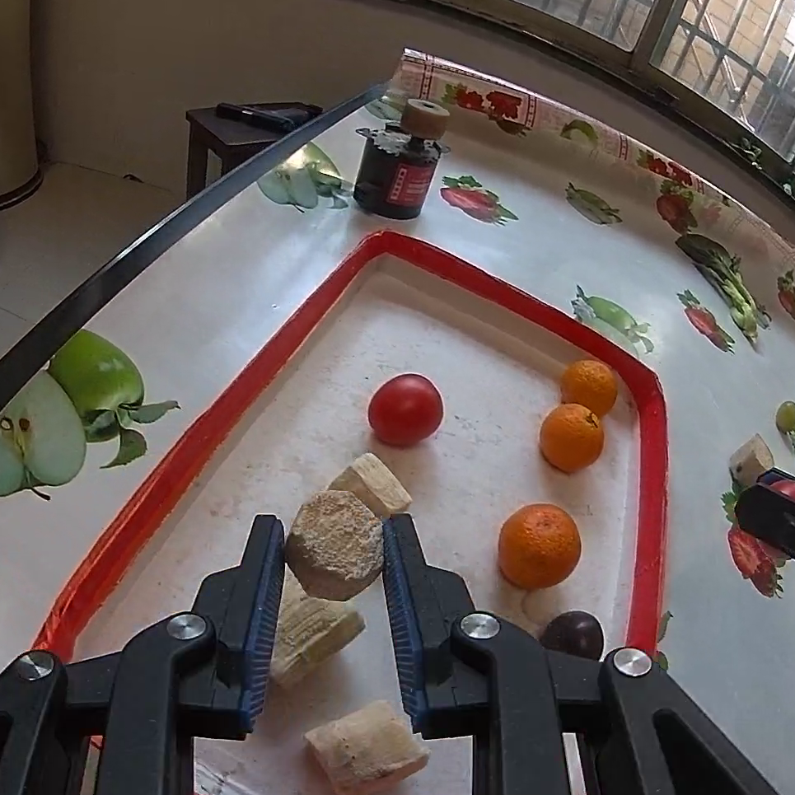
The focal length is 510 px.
Prompt: Using column numbers that increase to the right, is the column of the pale beige chunk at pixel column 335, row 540 the bigger number compared with the green fruit at pixel column 33, row 443?
Response: yes

Prompt: If a scanner read this picture from top to bottom, which of the cork lid or the green fruit at pixel column 33, row 443 would get scanned first?
Response: the cork lid

Prompt: If a vertical line is drawn on the image halfway between the green fruit at pixel column 33, row 443 and the cork lid, is the green fruit at pixel column 33, row 443 to its left or right?
Response: left

Prompt: If a photographer sorted just the cork lid and the pale beige chunk into near and far layers, would the pale beige chunk go in the background or the foreground?
Response: the foreground

